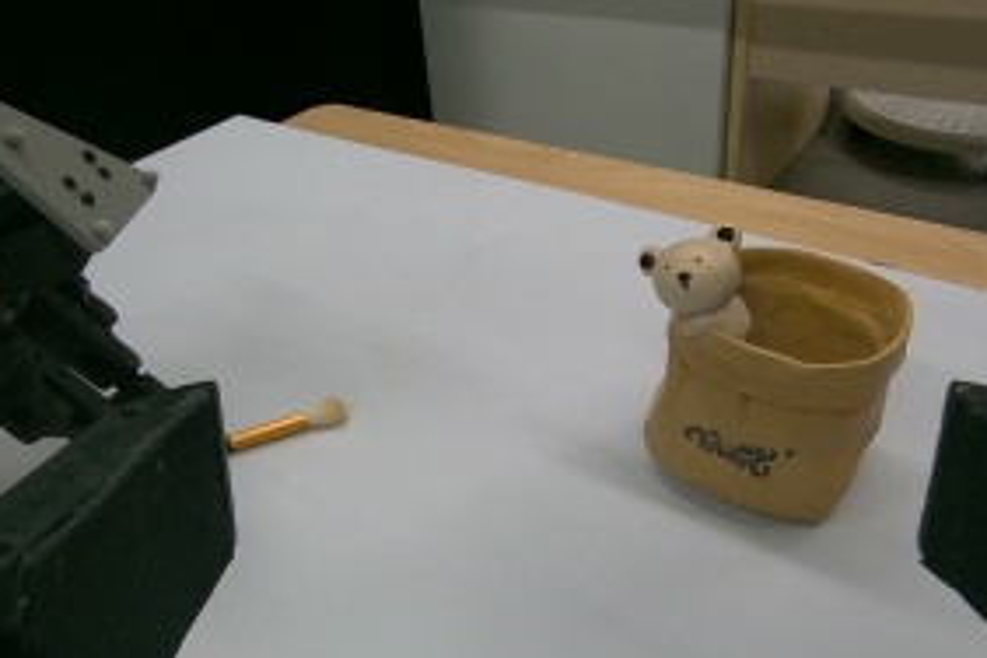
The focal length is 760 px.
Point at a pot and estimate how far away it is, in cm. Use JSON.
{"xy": [778, 376], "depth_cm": 23.7}
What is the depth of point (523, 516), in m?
0.293
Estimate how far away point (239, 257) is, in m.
0.480
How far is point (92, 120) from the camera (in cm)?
135.7
